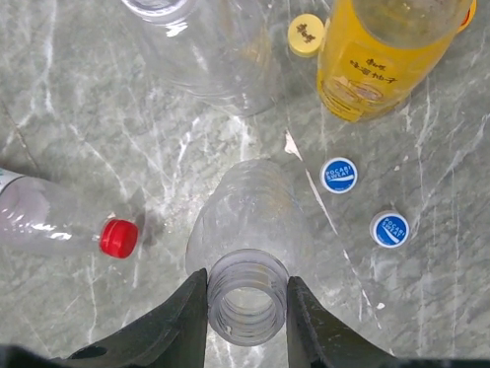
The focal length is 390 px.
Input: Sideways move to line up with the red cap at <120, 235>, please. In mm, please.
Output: Left: 115 mm
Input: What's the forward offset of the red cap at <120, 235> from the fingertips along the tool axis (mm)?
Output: 117 mm
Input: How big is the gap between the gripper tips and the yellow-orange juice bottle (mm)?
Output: 106 mm
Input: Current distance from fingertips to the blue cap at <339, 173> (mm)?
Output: 189 mm
